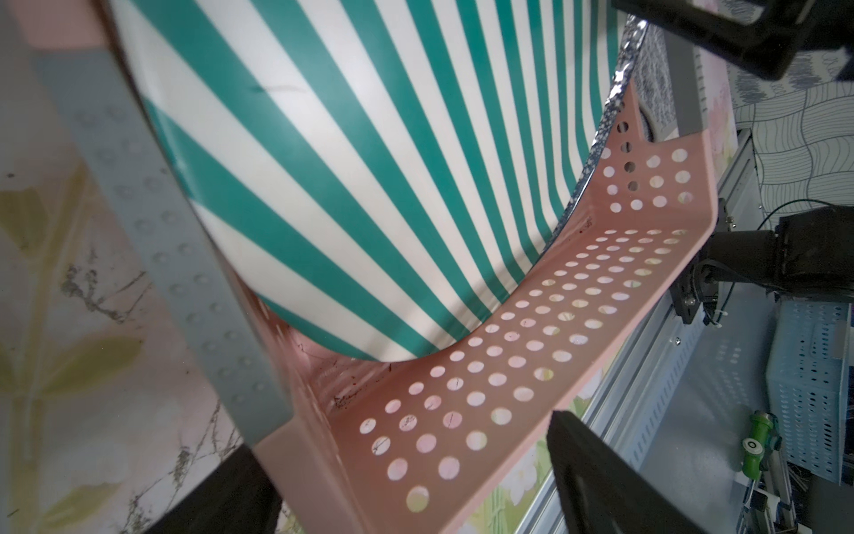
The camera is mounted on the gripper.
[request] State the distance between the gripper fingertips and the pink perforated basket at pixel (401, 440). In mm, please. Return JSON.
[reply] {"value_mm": 41}
